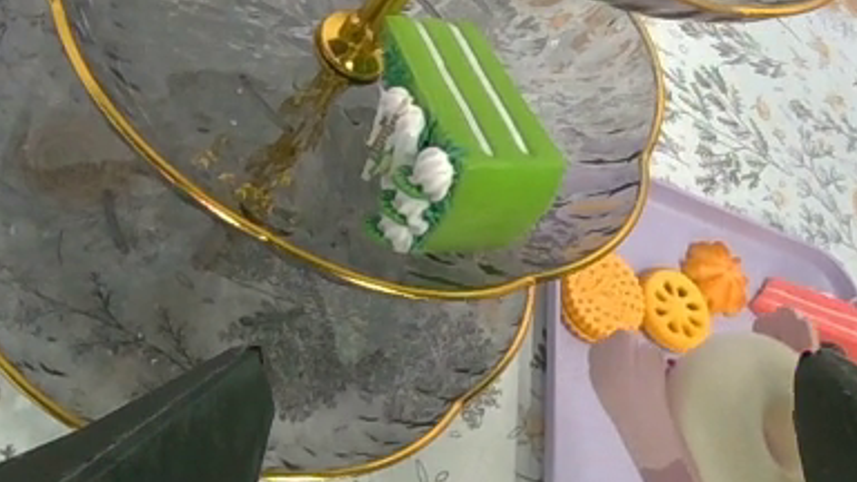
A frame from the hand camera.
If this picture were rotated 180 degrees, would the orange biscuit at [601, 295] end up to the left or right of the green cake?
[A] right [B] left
[B] left
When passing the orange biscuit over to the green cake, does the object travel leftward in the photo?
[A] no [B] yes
[B] yes
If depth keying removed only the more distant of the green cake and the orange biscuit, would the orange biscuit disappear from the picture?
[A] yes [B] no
[A] yes
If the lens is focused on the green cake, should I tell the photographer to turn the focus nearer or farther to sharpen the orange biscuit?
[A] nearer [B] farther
[B] farther
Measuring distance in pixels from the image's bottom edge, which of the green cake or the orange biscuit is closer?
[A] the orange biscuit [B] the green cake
[A] the orange biscuit
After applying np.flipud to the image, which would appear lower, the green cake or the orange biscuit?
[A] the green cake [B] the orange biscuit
[A] the green cake
